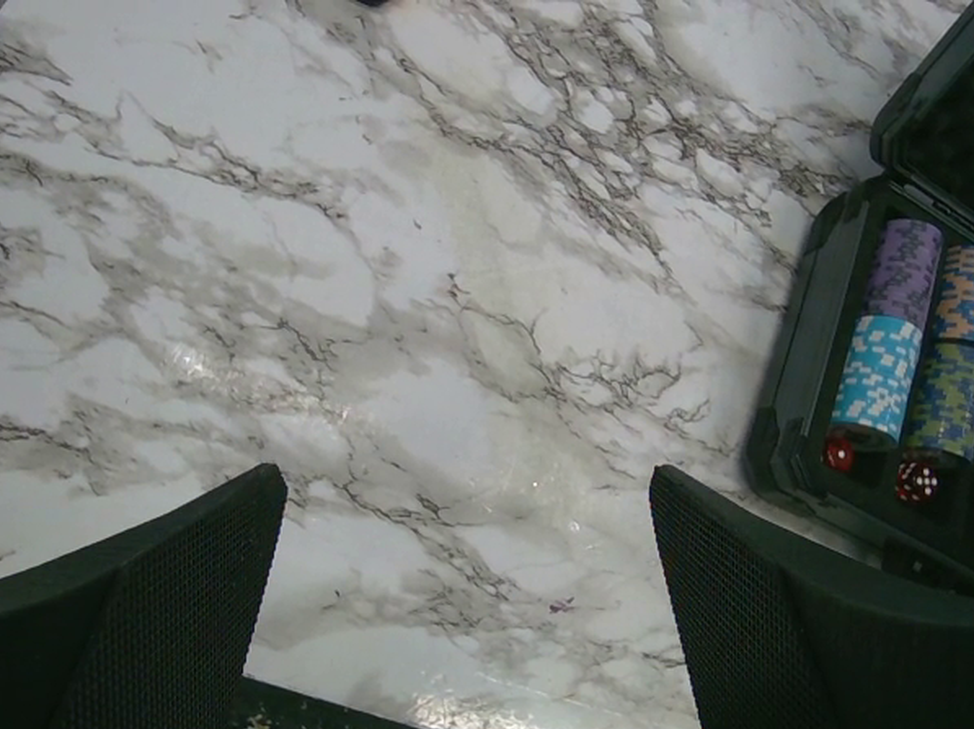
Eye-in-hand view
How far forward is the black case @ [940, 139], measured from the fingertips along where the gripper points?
29.6 centimeters.
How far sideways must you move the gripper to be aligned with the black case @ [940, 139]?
28.5 centimeters to the right.
